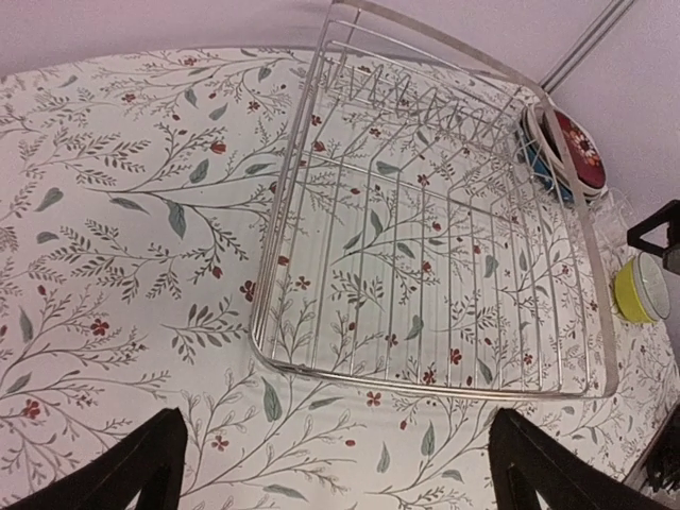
Question: depth from camera for the dish rack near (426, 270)
Tell me briefly.
Answer: It's 354 mm away.

Question: Tell me whether the dish rack sits left of the fingers.
Answer: No

